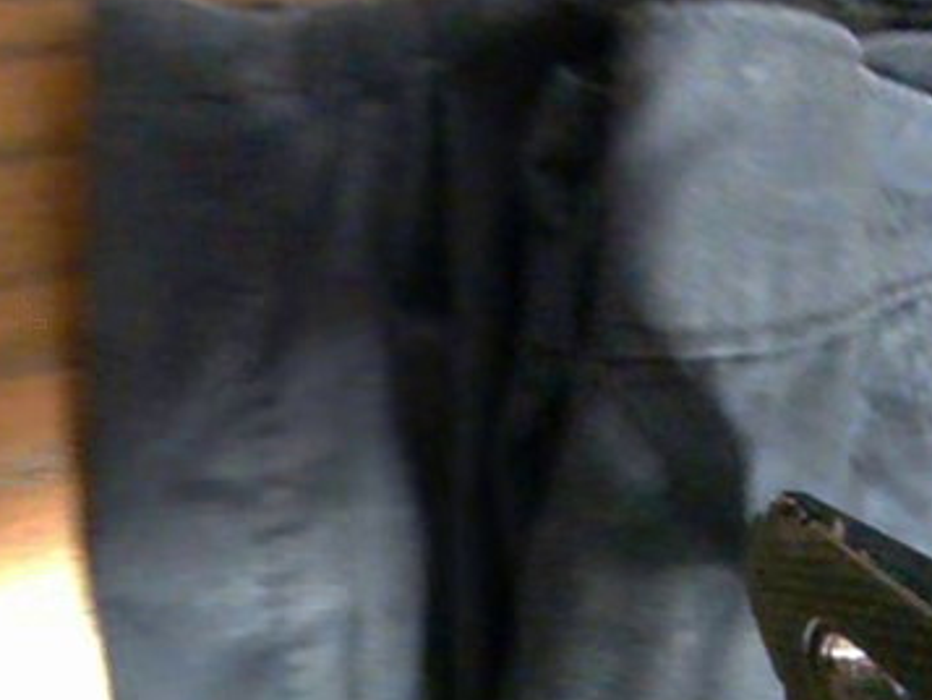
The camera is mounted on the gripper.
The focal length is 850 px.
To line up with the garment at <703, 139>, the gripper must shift right.
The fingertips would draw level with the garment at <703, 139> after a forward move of 5 cm.
